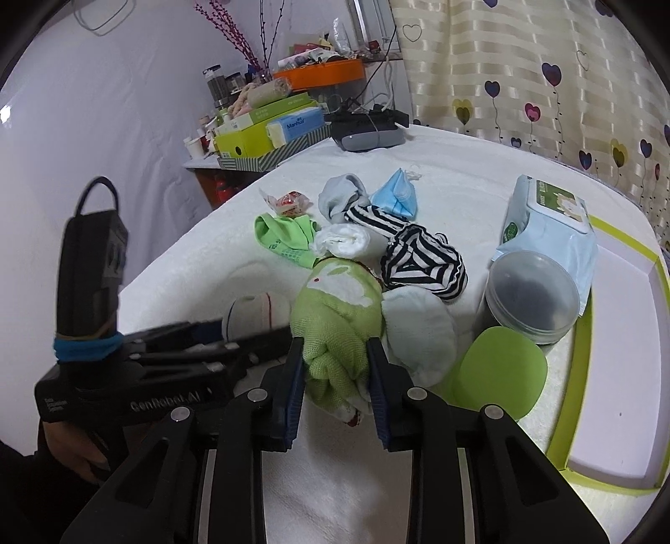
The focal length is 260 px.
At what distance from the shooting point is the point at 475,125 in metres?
0.51

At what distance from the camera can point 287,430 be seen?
6.8 centimetres

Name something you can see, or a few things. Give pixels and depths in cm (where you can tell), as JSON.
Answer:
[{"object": "white-covered worktop", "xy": [189, 268], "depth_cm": 31.2}, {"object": "clear round container", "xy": [532, 293]}, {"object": "black-and-white striped garment", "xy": [423, 260], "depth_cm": 18.7}, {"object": "crumpled green cloth", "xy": [285, 239], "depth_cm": 28.1}, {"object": "light green sock", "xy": [335, 310], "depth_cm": 12.8}, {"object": "folded white cloth", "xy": [344, 243], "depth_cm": 16.8}]

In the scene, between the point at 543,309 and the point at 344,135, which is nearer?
the point at 543,309

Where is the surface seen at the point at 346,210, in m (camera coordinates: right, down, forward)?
(0.015, -0.075, 0.269)

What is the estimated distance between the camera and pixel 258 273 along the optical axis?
0.27 meters

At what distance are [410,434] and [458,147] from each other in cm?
50.4

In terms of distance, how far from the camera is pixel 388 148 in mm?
444

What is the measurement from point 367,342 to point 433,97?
66.9 centimetres

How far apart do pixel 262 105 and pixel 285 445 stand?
799 mm

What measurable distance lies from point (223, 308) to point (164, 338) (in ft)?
0.31

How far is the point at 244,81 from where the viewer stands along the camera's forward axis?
906 mm

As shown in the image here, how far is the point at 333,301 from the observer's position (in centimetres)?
13.1

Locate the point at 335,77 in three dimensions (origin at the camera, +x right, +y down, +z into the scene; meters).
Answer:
(0.006, -0.613, 0.599)

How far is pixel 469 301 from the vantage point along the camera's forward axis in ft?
0.64

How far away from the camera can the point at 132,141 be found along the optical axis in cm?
69.5

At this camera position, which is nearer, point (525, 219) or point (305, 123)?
point (525, 219)

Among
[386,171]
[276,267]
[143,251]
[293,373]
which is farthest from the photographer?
[143,251]
